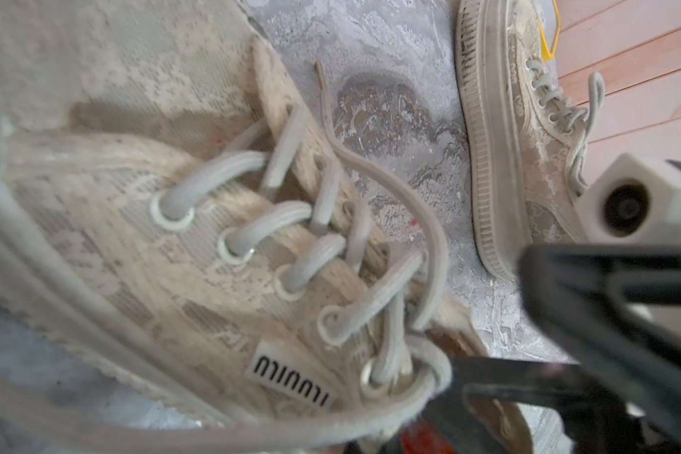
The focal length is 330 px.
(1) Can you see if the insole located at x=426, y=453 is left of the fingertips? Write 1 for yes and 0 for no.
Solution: 0
